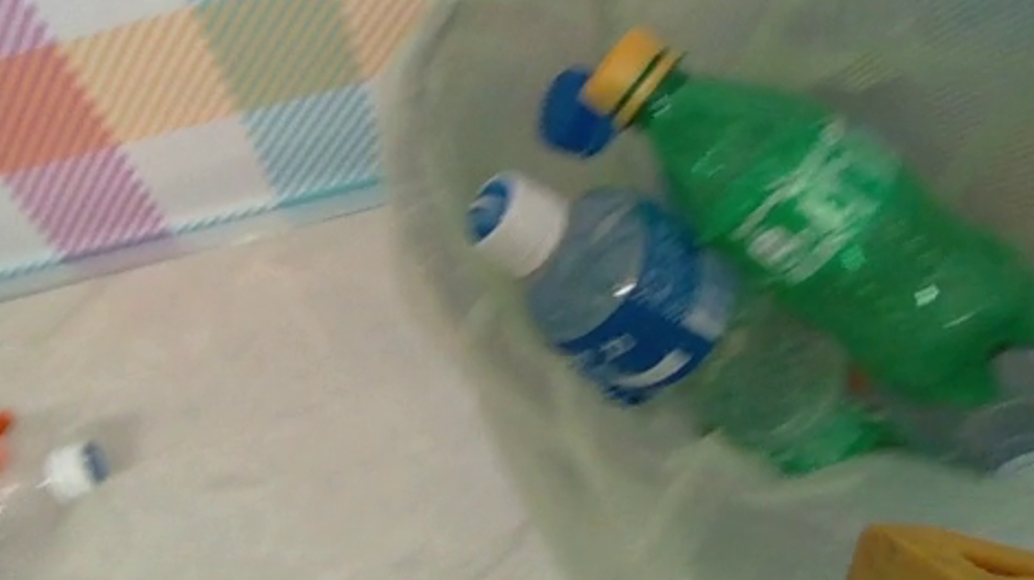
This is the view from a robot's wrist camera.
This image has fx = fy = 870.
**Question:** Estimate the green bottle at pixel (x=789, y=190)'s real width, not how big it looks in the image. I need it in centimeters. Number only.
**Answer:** 5.5

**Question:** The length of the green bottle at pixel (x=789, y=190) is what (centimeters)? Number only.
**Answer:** 15.6

